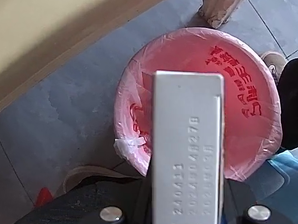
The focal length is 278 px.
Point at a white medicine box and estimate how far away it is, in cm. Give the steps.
Position in the image: (188, 165)
Edges: (151, 171), (222, 173)
Apparent size = √((222 - 151)² + (173 - 171)²) = 71 px
Physical size ≈ 1.9 cm
Depth = focal length · physical size / apparent size = 278 · 1.9 / 71 = 7.4 cm
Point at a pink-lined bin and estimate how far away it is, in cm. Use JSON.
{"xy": [258, 129], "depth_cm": 45.9}
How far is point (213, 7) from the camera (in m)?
0.62
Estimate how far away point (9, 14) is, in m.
0.21
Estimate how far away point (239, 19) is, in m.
0.73
